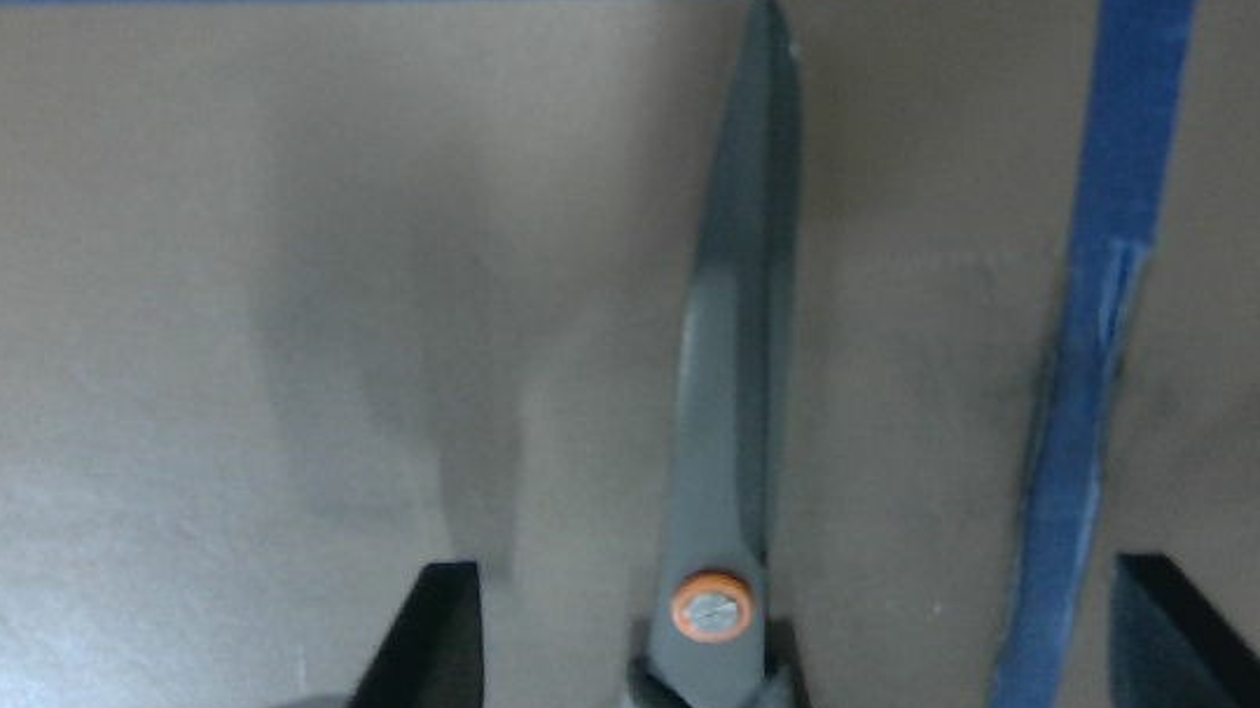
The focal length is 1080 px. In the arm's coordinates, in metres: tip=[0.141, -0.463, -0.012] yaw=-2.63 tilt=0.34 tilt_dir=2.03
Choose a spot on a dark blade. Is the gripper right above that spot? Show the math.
Dark blade: at (732, 370)
Going straight down, the gripper lands at: (789, 588)
Offset right in the picture ~ -0.009 m
Offset up in the picture ~ 0.044 m
Picture right, in the arm's axes = (cos(yaw), sin(yaw)) = (cos(-2.63), sin(-2.63)) = (-0.872, -0.490)
Picture up, in the arm's axes = (-sin(yaw), cos(yaw)) = (0.490, -0.872)
Move = offset right * picture right + offset up * picture up = -0.009 * (-0.872, -0.490) + 0.044 * (0.490, -0.872) = (0.029, -0.034) m
New position = tip + move = (0.141, -0.463) + (0.029, -0.034) = (0.170, -0.497) m
Distance to move = sqrt(0.029**2 + (-0.034)**2) = 0.045 m
Lined up (within 0.02 m)? 0.045 >= 0.02, so no
